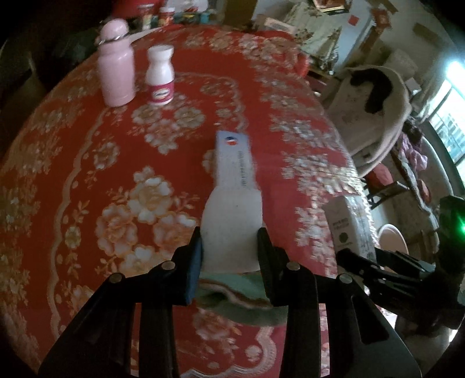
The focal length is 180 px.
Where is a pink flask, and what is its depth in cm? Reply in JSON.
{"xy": [115, 63], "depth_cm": 18.9}
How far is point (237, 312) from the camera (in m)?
0.127
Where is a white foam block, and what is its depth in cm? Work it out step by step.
Pixel: (233, 217)
Edge pixels: (200, 228), (257, 231)
Size in pixels = sqrt((257 - 200)**2 + (231 - 228)**2) = 57 px
True size ~ 3.8 cm
Distance from the camera = focal length * true size / size in pixels = 180 * 3.8 / 57 = 12.0 cm
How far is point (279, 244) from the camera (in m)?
0.210
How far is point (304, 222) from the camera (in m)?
0.234
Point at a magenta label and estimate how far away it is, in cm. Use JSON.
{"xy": [160, 93], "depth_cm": 26.0}
